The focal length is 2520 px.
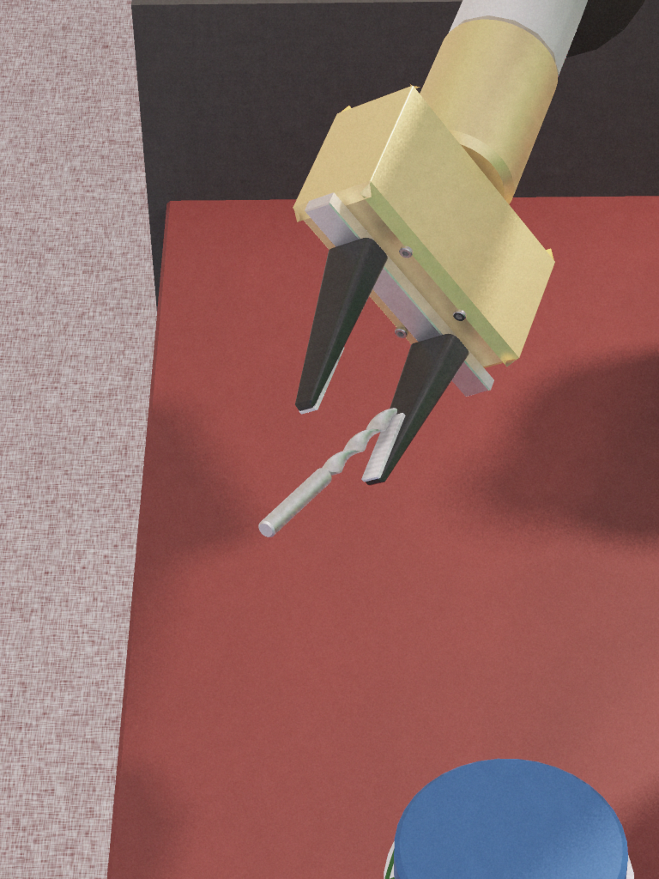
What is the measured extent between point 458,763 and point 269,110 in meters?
0.40

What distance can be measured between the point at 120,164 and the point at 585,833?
6.957 ft

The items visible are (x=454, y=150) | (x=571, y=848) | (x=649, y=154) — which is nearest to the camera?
(x=571, y=848)

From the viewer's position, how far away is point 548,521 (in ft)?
3.77

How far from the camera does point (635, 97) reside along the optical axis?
1.28 m

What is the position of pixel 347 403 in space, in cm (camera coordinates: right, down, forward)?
(0.8, -1.8, 121.2)

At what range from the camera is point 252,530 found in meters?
1.15

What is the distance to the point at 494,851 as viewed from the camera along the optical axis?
0.87 metres

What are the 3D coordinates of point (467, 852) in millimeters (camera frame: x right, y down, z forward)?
(47, 142, 865)

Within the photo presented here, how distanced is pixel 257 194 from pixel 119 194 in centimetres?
156.7

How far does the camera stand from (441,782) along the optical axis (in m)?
0.89

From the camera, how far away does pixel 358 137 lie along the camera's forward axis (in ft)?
3.00

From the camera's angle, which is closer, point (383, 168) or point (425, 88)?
point (383, 168)

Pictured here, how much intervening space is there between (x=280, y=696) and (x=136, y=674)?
64 mm

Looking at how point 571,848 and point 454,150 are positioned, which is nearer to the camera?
point 571,848

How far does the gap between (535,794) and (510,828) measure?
0.058ft

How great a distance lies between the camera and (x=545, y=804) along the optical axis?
88.0 centimetres

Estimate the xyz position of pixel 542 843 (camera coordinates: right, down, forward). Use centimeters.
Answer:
(7.3, 13.9, 86.8)

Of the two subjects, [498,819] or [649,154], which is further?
[649,154]

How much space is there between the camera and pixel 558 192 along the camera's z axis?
132.5cm

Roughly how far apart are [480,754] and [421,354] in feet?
0.69

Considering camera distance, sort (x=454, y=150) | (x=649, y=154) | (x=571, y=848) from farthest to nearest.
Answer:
(x=649, y=154), (x=454, y=150), (x=571, y=848)

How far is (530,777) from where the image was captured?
88.9cm
